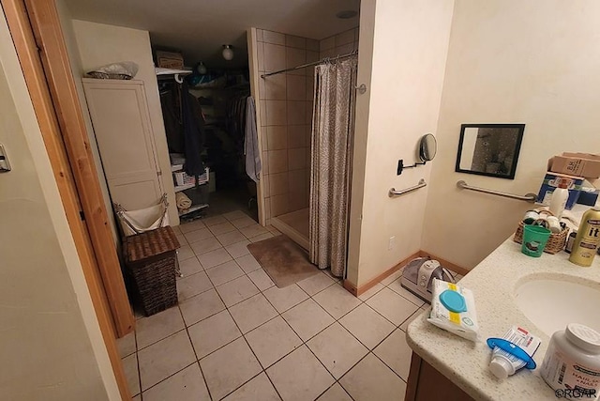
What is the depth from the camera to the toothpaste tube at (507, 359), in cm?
56.6
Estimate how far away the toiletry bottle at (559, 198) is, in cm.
115.7
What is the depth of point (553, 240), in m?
1.033
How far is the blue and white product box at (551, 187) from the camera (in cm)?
130.0
